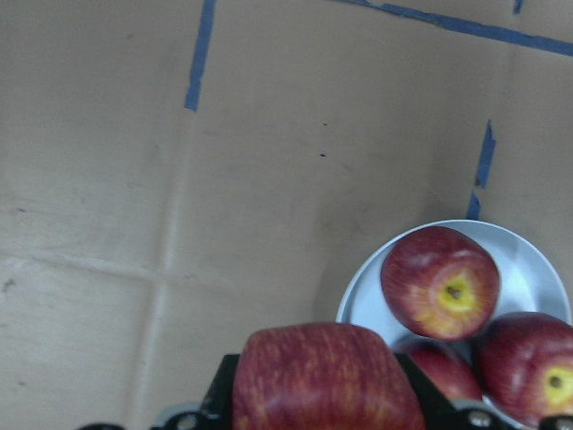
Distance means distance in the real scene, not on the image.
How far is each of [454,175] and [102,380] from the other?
1.075ft

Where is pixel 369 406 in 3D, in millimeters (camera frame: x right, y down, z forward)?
(22, 51, 116)

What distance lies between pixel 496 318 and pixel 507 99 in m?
0.170

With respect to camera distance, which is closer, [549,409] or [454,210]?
[549,409]

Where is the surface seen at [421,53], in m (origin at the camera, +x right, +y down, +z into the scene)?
(0.104, -0.125, 0.338)

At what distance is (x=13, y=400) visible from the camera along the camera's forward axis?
1.146 feet

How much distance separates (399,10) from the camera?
0.336 m

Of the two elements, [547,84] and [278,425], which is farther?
[547,84]

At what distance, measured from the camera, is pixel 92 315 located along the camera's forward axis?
34.6 centimetres

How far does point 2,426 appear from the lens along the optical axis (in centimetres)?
35.1

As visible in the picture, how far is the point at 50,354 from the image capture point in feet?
1.140

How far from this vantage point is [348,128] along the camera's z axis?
0.341m

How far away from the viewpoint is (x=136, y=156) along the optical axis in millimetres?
338

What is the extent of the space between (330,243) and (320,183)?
4.9 centimetres

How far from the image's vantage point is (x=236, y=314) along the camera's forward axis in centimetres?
35.0

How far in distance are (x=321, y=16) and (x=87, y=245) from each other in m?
0.254

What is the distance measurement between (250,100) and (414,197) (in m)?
0.150

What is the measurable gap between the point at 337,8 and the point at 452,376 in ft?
0.917

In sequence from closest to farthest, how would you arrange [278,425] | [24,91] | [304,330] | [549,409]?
[278,425], [304,330], [549,409], [24,91]

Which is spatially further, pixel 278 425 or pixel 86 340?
pixel 86 340

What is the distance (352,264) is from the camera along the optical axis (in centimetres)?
34.9

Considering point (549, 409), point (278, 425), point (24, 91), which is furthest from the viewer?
point (24, 91)

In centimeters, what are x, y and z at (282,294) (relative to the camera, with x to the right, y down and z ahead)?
(-0.3, 6.4, 35.0)
